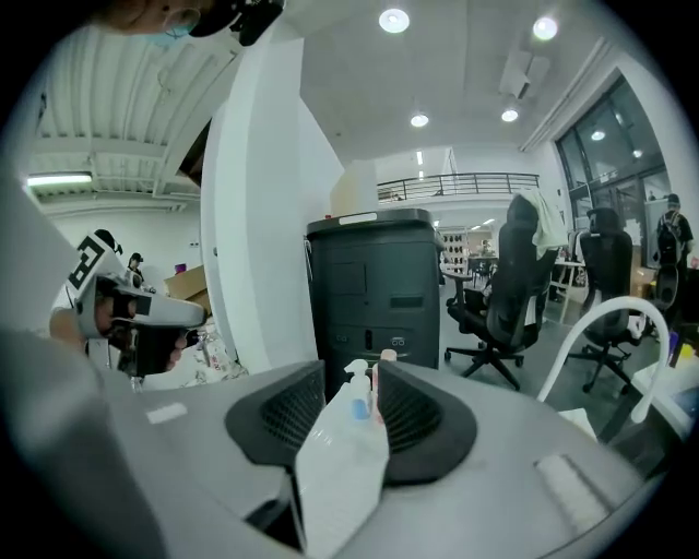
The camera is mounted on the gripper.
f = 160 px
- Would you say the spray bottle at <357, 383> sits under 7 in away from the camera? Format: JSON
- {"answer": false}
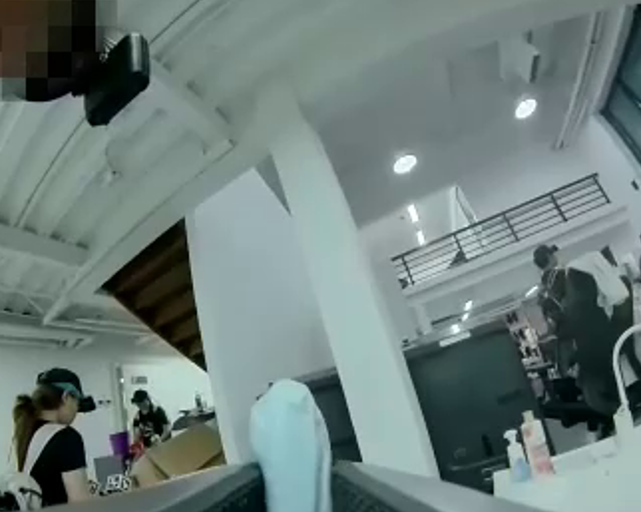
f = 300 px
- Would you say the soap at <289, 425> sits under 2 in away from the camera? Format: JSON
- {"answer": false}
